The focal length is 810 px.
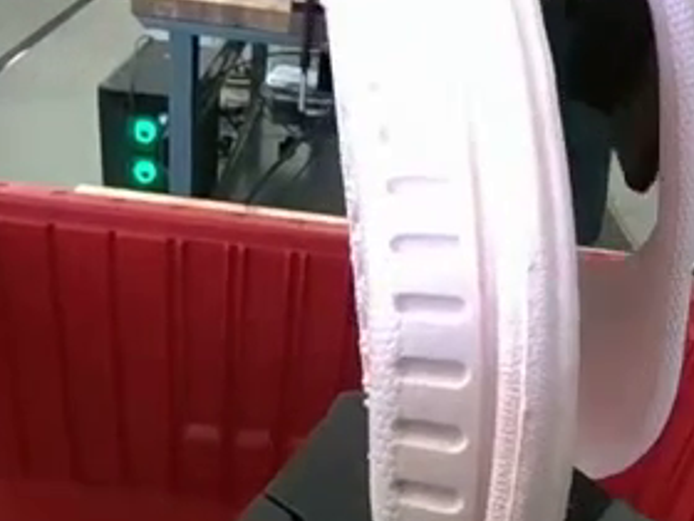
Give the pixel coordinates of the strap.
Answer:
(658, 169)

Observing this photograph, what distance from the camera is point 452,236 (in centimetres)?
6.6

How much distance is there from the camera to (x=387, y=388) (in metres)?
0.067

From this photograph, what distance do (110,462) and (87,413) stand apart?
0.040 meters

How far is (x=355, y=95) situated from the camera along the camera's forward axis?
6.8 centimetres

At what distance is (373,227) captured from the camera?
2.66 inches

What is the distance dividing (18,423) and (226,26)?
139.7 centimetres

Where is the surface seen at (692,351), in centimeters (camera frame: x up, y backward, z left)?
(-4.5, -39.7, -17.3)

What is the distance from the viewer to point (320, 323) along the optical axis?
0.441 m

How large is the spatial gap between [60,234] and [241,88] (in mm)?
2262

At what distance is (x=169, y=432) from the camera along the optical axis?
18.91 inches

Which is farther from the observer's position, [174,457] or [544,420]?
[174,457]

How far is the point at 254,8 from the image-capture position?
1.715 meters

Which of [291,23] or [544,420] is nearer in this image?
[544,420]

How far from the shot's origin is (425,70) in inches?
2.64

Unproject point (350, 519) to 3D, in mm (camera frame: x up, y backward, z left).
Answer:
(-23, -69, 0)

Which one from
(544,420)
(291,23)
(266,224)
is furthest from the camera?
(291,23)
